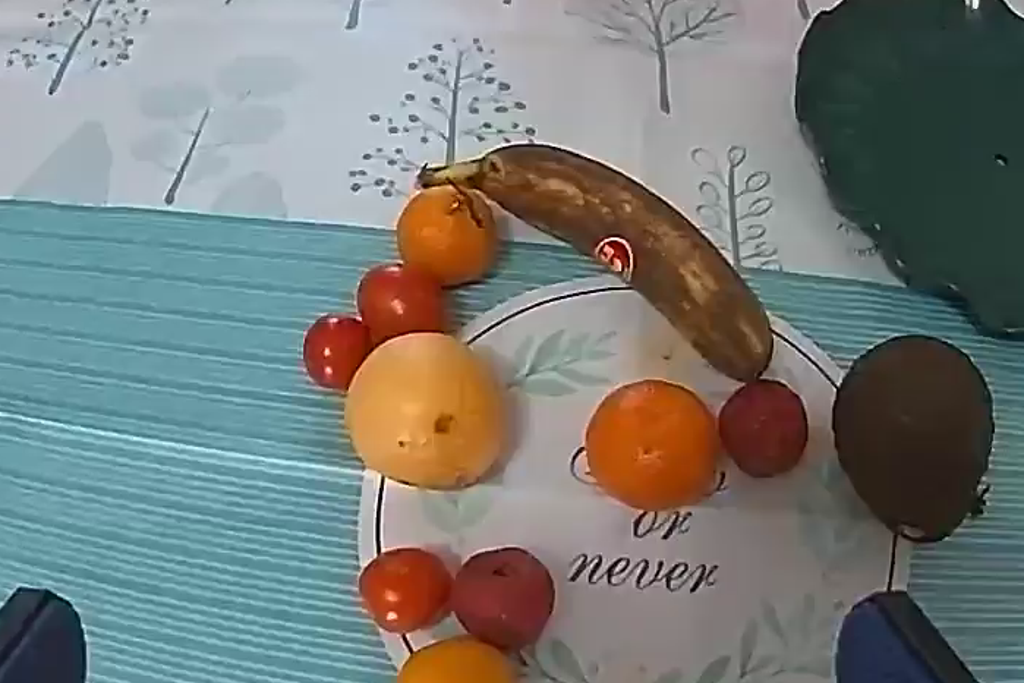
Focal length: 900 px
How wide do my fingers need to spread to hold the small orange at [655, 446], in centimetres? 4.6 centimeters.
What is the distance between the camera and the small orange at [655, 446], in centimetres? 29.4 centimeters.
